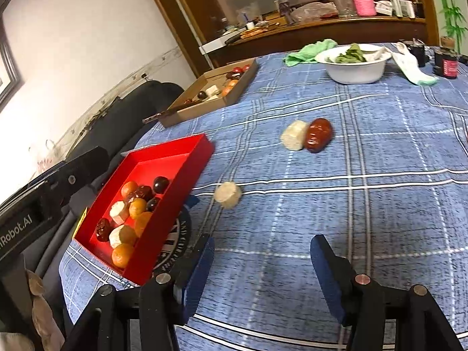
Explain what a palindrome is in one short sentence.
A palindrome is a word or phrase that reads the same forwards and backwards.
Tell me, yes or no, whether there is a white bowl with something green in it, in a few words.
Yes, there is.
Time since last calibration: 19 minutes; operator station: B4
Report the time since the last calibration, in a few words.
19 minutes
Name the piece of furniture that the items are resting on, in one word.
Table
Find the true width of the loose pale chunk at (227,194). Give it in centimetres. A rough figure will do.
Probably around 3 centimetres.
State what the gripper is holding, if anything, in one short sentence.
The gripper is not holding anything.
